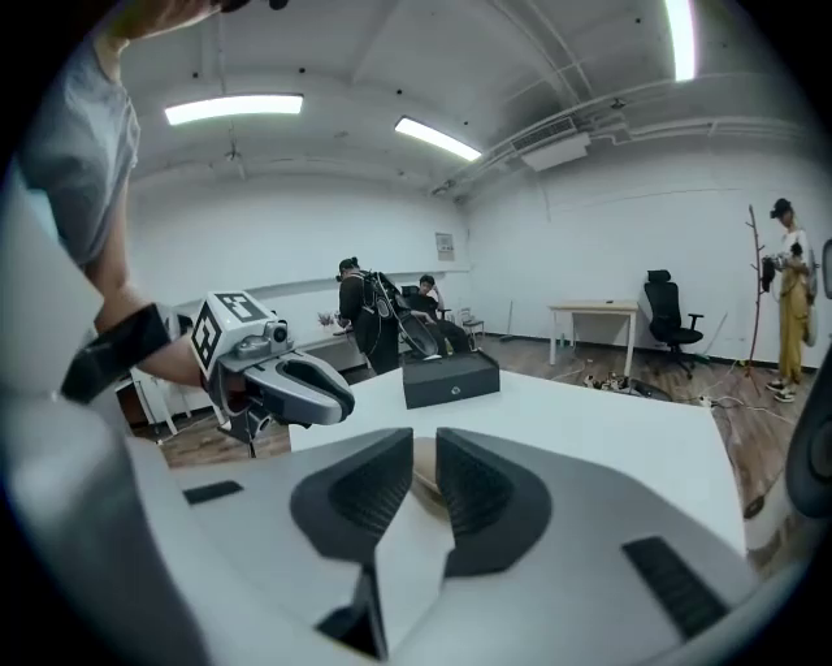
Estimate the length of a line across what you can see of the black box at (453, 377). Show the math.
Actual size: about 24.3 cm
Edges: (403, 386), (498, 370)
Size in pixels = sqrt((498 - 403)^2 + (386 - 370)^2) = 96 px
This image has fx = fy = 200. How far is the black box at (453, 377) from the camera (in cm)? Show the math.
Distance from the camera = focal length * actual size / size in pixels = 200 * 24.3 / 96 = 50.6 cm
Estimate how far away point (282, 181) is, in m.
2.008
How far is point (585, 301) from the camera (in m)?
2.305
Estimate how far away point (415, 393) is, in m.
0.464
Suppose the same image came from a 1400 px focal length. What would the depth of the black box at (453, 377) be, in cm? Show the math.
Distance from the camera = focal length * actual size / size in pixels = 1400 * 24.3 / 96 = 354.4 cm
